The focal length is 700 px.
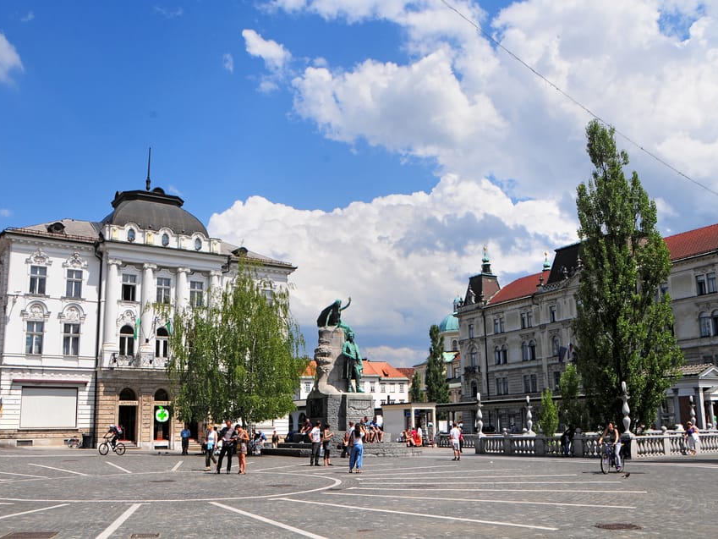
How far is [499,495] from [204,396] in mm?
23480

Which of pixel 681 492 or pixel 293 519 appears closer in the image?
pixel 293 519

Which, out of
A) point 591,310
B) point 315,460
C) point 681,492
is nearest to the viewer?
point 681,492

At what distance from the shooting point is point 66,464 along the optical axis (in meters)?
28.4

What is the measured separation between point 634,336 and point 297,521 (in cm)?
2565

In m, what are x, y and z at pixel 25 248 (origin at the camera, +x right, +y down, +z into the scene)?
(-23.33, -1.48, 48.51)

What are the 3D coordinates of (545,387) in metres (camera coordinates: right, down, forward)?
(19.40, 12.22, 73.00)

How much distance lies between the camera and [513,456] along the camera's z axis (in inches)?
1331

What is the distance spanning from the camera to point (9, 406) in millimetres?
45883

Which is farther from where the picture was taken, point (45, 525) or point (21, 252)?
point (21, 252)

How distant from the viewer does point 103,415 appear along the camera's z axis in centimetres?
4833

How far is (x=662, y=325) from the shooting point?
3324cm

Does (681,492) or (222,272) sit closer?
(681,492)

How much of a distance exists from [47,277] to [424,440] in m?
30.6

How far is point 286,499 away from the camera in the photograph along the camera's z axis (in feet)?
49.2

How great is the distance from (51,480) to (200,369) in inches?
617

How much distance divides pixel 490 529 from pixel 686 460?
20931mm

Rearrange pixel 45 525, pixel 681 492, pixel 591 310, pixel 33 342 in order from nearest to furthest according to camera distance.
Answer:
pixel 45 525 < pixel 681 492 < pixel 591 310 < pixel 33 342

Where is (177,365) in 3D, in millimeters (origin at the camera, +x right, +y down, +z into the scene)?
(-10578, 5609, 40463)

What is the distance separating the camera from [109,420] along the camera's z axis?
4846 cm

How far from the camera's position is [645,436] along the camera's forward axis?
1207 inches

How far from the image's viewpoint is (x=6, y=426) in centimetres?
4541

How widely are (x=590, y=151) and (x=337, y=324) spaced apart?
52.2 feet
